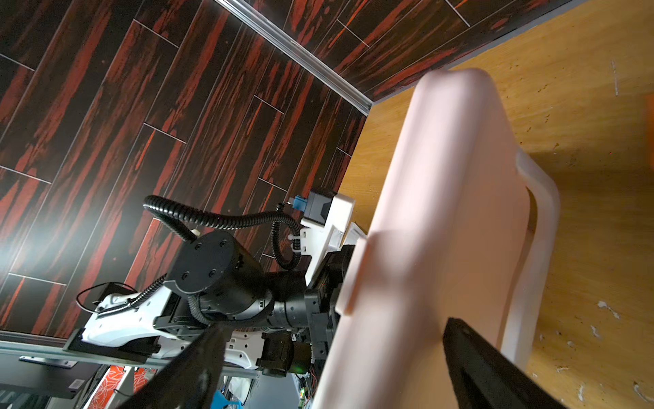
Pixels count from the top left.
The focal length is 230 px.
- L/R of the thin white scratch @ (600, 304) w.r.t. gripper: right
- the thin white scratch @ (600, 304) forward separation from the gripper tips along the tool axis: 9.7 centimeters
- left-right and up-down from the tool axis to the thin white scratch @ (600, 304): right 26.0 centimeters, down 9.4 centimeters
